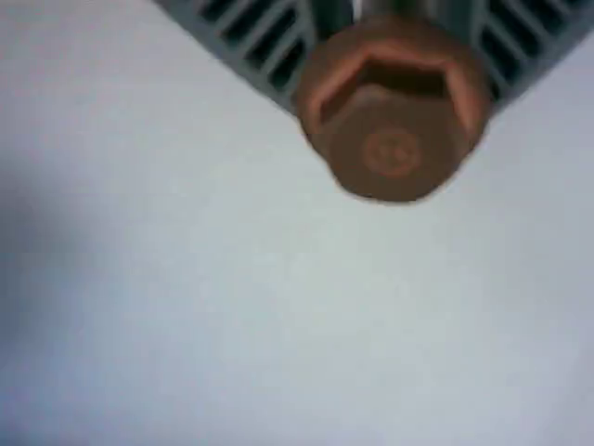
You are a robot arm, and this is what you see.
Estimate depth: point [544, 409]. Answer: roughly 233 millimeters
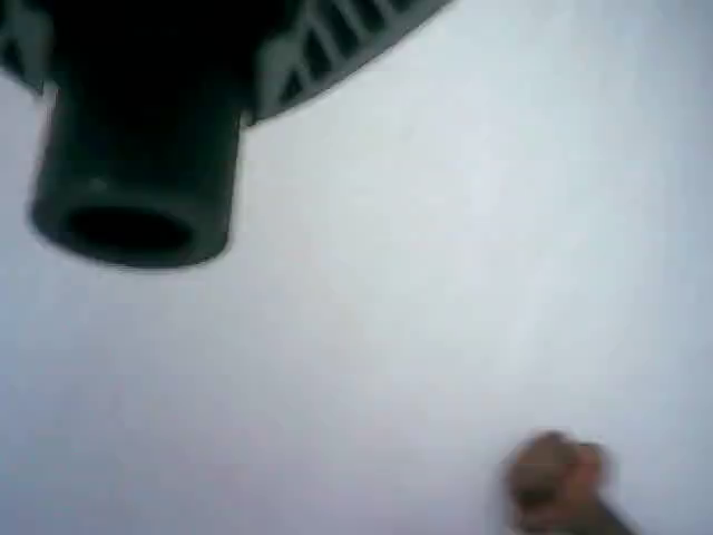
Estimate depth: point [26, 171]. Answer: roughly 257 millimeters
